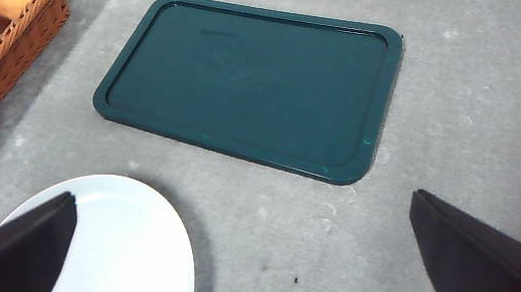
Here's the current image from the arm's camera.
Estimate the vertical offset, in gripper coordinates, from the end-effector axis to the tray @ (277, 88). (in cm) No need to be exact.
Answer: Shift 7 cm down.
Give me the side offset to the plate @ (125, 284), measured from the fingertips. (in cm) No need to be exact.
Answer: It comes to 9 cm left.
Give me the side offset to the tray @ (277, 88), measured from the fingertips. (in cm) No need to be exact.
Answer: It comes to 3 cm right.
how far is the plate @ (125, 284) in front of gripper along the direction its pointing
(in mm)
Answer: 163 mm.
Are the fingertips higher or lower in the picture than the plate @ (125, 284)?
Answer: In the picture, the fingertips appear higher than the plate @ (125, 284).
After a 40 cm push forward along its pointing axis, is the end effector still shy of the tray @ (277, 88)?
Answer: no
